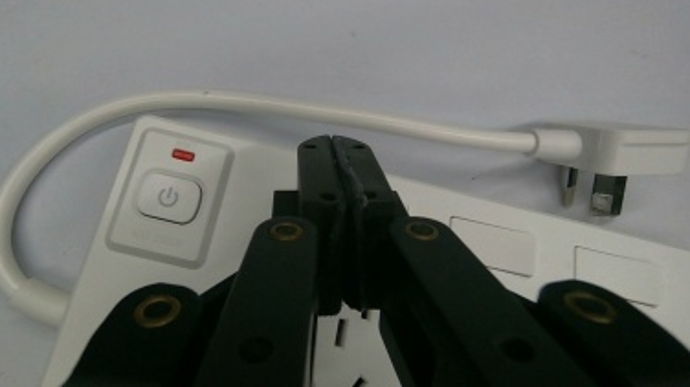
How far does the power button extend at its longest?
0.7 inches.
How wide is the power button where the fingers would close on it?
0.5 inches.
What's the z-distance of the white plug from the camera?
5.2 inches.
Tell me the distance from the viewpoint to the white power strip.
4.6 inches.
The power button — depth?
4.7 inches.
